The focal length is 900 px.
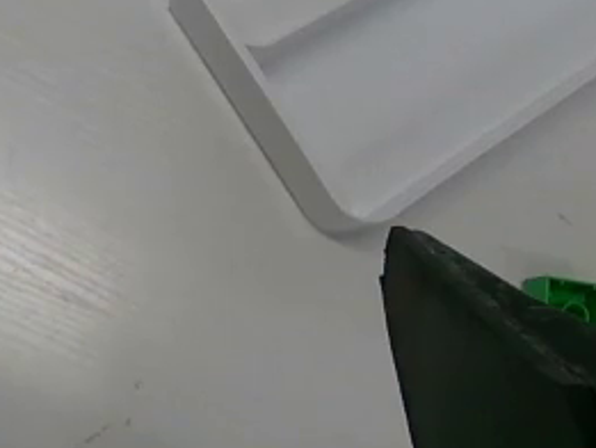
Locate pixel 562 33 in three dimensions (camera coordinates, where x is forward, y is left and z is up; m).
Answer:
(0.462, -0.131, 0.096)

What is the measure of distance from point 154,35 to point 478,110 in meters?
0.160

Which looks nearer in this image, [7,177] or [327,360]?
[7,177]

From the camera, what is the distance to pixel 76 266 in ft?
1.249

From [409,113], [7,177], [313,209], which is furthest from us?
[409,113]

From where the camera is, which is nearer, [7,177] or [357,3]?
[7,177]

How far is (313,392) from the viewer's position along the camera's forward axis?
1.326 ft

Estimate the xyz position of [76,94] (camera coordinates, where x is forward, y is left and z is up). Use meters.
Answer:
(0.390, 0.099, 0.057)

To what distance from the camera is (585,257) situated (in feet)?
1.482

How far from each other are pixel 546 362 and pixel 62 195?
12.47 inches

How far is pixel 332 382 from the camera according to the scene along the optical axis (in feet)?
1.336

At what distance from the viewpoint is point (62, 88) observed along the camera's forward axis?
1.272 feet

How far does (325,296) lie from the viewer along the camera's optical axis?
41.1 centimetres

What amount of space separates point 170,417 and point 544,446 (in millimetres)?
310

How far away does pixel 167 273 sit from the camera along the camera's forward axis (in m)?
0.392

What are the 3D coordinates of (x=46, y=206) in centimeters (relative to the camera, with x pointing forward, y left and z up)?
(38.0, 10.9, 0.7)

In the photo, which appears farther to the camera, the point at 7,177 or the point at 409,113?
the point at 409,113

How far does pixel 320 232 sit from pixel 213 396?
0.287 feet

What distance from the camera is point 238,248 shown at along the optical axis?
0.402 meters

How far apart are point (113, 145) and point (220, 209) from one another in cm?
5.6

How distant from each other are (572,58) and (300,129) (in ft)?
0.485

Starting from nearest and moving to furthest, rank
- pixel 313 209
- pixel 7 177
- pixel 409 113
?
pixel 7 177 → pixel 313 209 → pixel 409 113

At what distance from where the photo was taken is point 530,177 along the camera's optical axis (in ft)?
1.473
